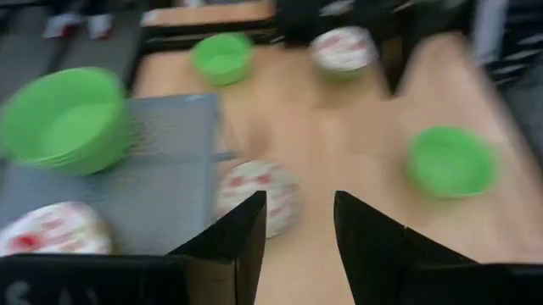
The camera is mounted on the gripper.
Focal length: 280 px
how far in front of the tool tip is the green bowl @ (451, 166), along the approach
32.1 cm
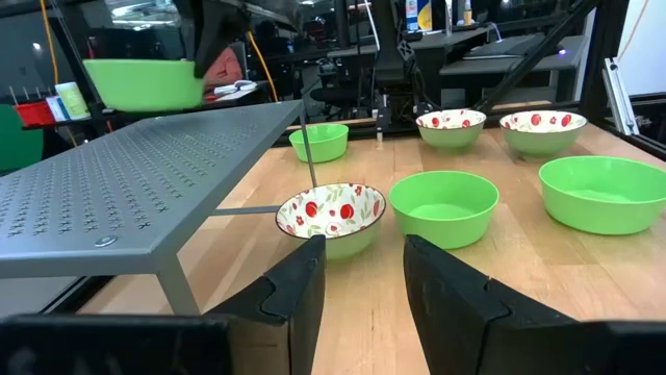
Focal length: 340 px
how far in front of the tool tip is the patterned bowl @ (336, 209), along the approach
29.7 cm
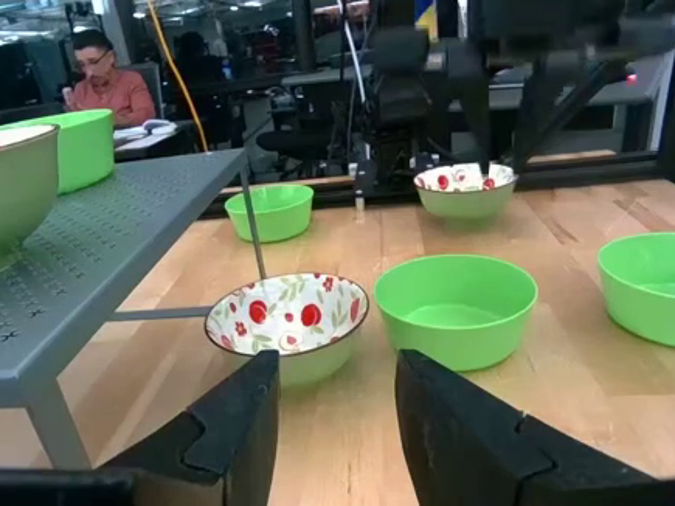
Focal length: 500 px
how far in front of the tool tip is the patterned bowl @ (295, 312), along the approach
29.7 cm
